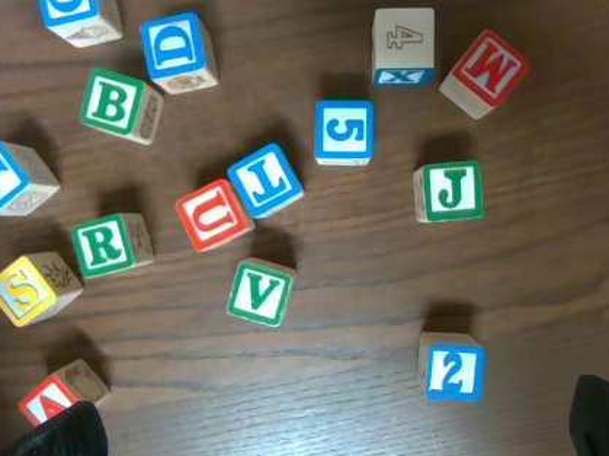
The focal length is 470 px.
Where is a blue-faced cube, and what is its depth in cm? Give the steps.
Location: (176, 41)
Edge pixels: (147, 60), (211, 47)
Size in the image = sqrt((211 - 147)^2 + (60 - 47)^2) = 65 px
Physical size ≈ 3.4 cm
Distance from the camera = focal length * physical size / size in the image = 470 * 3.4 / 65 = 24.6 cm
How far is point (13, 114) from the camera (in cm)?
28.0
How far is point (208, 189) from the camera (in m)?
0.250
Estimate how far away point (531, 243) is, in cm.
27.7
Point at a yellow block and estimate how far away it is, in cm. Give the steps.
Location: (22, 292)
Edge pixels: (4, 271), (38, 314)
Size in the image = sqrt((38 - 4)^2 + (314 - 271)^2) = 55 px
Physical size ≈ 3.0 cm
Distance from the camera = focal length * physical size / size in the image = 470 * 3.0 / 55 = 25.6 cm
